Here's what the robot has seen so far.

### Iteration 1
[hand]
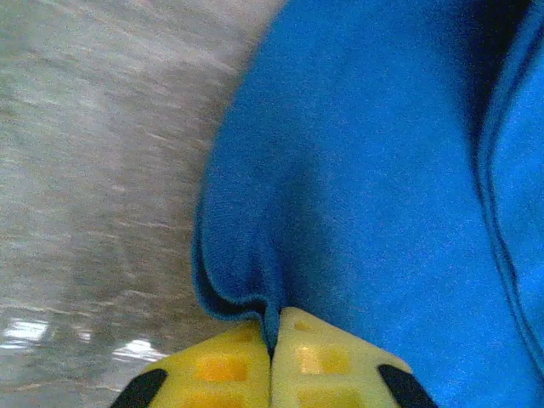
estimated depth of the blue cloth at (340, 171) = 9.3 centimeters

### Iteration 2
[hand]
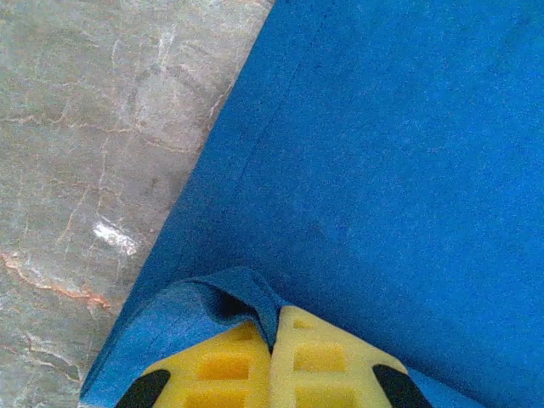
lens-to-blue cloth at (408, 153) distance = 13.4 centimeters
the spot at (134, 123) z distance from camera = 12.3 centimeters

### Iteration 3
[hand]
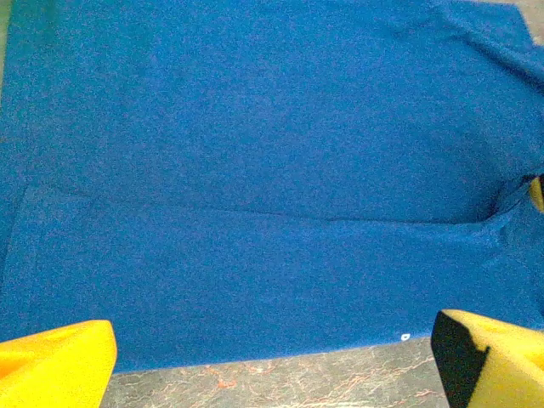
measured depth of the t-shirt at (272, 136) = 30.6 centimeters
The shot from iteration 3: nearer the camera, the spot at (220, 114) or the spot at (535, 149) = the spot at (220, 114)
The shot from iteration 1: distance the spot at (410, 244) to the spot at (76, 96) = 10.0 centimeters
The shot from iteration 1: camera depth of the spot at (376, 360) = 6.5 centimeters
